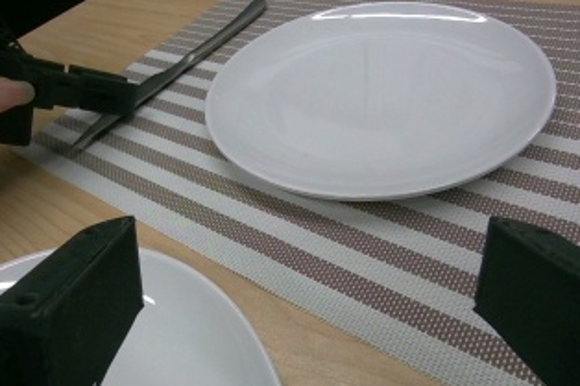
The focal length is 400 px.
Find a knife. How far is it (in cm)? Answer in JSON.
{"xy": [154, 84], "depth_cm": 31.1}
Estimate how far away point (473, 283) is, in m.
0.166
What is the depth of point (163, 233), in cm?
21.5
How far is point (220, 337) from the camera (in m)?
0.151
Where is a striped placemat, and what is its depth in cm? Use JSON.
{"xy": [372, 263], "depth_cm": 18.0}
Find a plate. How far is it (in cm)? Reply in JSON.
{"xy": [385, 96], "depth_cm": 25.1}
